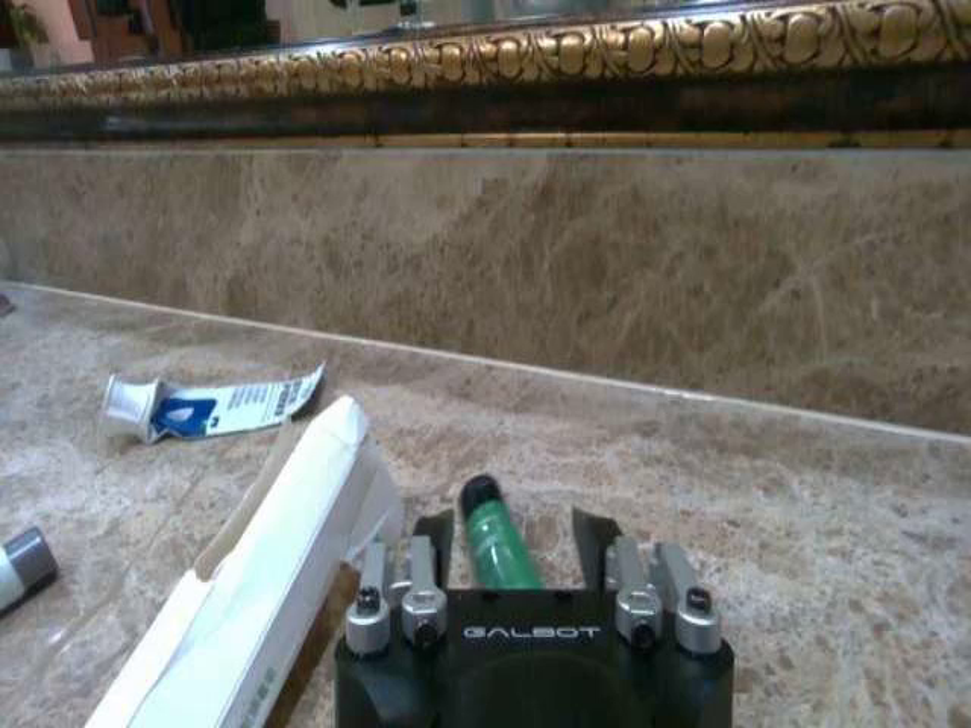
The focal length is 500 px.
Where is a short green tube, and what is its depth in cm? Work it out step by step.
Position in the image: (496, 543)
Endpoints: (469, 551), (517, 528)
Size in the image = sqrt((517 - 469)^2 + (551 - 528)^2) = 53 px
True size ≈ 2.5 cm
Depth = focal length * true size / size in the image = 500 * 2.5 / 53 = 23.6 cm
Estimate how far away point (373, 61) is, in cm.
33.4
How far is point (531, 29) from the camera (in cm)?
29.8
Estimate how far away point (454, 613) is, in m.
0.129
